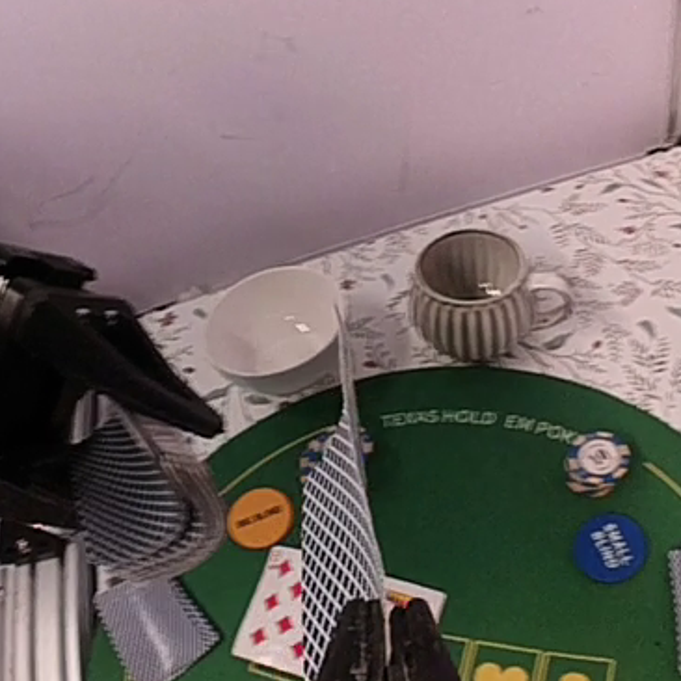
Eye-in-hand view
Depth reading at the orange disc at [261, 512]? Answer: About 0.439 m from the camera.
Depth reading at the blue disc at [609, 546]? Answer: About 0.373 m from the camera.
Depth reading at the white bowl? Answer: About 0.534 m from the camera.
Depth reading at the striped cup? Answer: About 0.515 m from the camera.
Do you know how wide the white bowl is? Answer: That'd be about 0.106 m.
Length of the straight line joining the orange disc at [261, 512] and the white bowl at [274, 326]? Answer: It's about 0.163 m.
Taking depth into account, what's the distance between the blue disc at [609, 546] and the striped cup at [480, 257]? Answer: I'd say 0.250 m.
